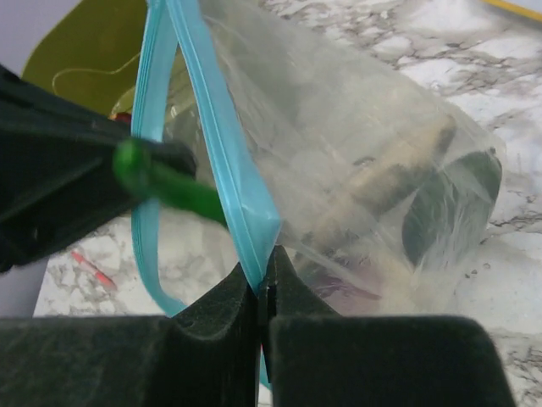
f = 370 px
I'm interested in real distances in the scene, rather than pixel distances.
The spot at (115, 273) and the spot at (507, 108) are 0.582m apart.
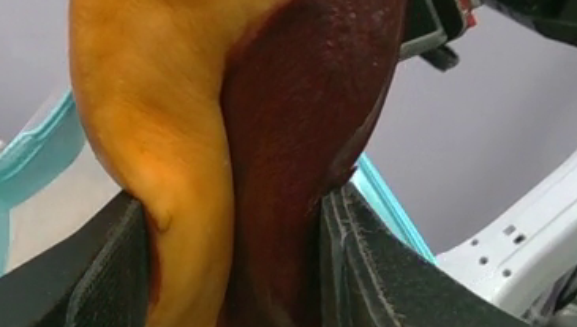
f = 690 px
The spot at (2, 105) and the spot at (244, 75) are 0.723m apart.
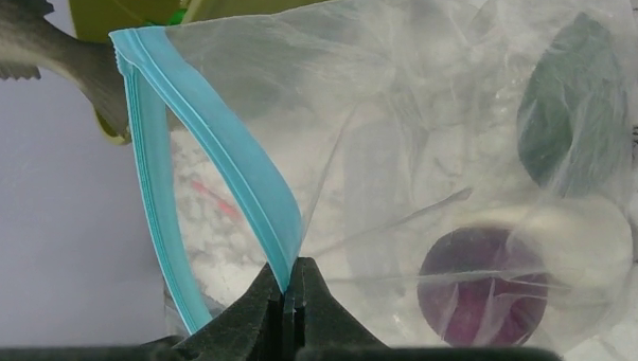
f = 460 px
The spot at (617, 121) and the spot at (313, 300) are 0.266m apart.
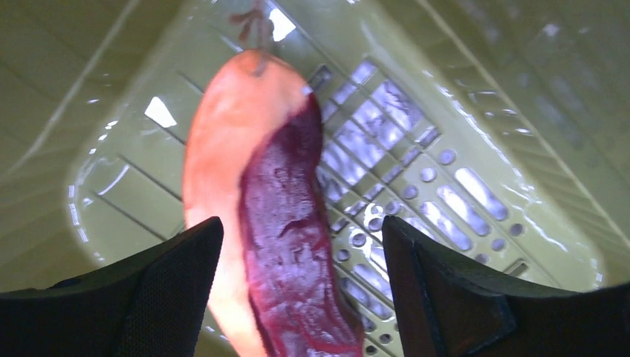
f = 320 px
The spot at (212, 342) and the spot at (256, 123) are 0.176m apart.
